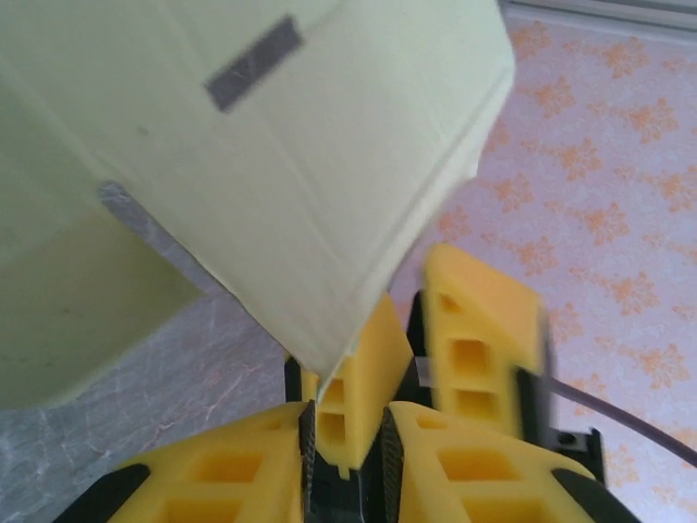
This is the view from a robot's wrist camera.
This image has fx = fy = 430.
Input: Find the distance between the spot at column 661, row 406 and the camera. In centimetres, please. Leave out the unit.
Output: 51.6
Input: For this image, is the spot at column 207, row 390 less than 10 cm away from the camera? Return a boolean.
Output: false
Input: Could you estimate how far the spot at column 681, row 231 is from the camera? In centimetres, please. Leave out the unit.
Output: 52.3
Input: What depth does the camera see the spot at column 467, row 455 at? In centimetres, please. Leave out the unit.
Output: 7.0
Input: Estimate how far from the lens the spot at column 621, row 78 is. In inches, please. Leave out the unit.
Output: 22.0
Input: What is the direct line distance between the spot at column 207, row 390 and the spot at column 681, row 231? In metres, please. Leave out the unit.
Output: 0.574
